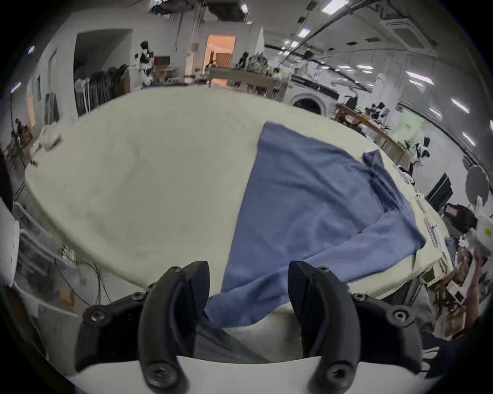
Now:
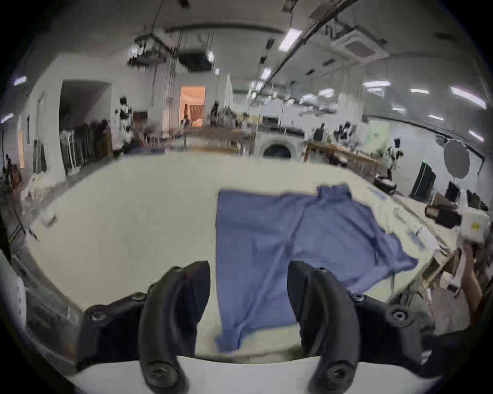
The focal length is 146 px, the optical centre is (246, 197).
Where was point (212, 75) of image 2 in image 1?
[244, 25]
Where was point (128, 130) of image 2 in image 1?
[148, 73]
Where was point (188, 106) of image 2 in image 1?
[215, 53]
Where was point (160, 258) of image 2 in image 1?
[173, 159]
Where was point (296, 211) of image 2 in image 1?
[332, 151]
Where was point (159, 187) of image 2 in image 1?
[182, 105]
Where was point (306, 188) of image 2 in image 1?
[339, 140]
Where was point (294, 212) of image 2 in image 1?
[330, 151]
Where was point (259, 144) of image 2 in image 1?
[291, 95]
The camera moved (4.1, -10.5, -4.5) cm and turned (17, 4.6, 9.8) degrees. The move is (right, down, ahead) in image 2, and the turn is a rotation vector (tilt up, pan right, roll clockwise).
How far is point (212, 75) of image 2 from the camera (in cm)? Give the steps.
Same point in image 1: (244, 25)
Lens distortion: too large to triangulate
Depth by eye: about 463.6 cm
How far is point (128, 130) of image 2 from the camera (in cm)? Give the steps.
Same point in image 1: (148, 73)
Lens distortion: too large to triangulate
Depth by eye: about 254.8 cm
